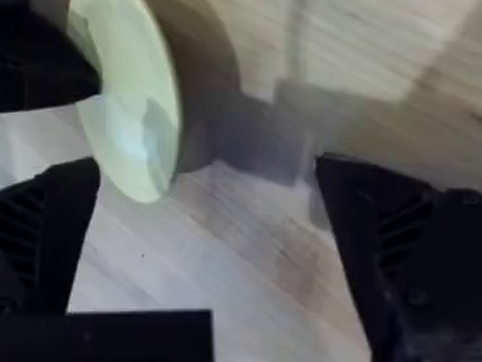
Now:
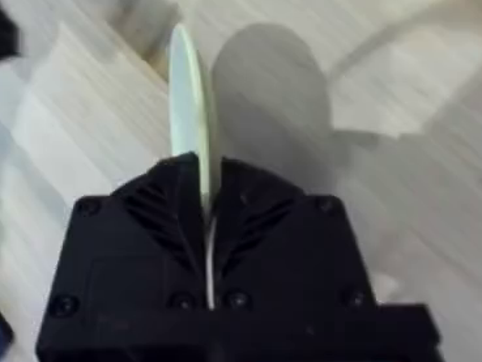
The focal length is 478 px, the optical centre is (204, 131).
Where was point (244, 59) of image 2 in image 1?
hidden
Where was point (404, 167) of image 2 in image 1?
[366, 118]
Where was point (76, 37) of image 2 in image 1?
hidden
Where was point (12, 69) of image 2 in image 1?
out of view
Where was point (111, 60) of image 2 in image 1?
hidden
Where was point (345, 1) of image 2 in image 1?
out of view
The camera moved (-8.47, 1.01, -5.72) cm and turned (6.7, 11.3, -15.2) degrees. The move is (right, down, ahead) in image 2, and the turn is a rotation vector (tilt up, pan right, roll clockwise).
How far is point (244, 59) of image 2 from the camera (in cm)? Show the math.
In image 1: hidden, so can't triangulate
Depth ≈ 28.9 cm
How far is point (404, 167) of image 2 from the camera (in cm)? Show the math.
In image 1: (366, 118)
Lens distortion: small
With the camera's turn undone = (366, 118) rotated by (-6.7, -11.3, 15.2) degrees = (259, 202)
Parallax in x = 259 - 404 = -145 px
Pixels from centre = 259 - 204 = 55 px
Depth = (focal length · move right - pixels from centre · move ahead) / parallax = (478 · (-8.47) - 55 · (-5.72)) / (-145) = (-4048.66 - (-314.6)) / (-145) = -3734.06 / (-145) = 25.8 cm
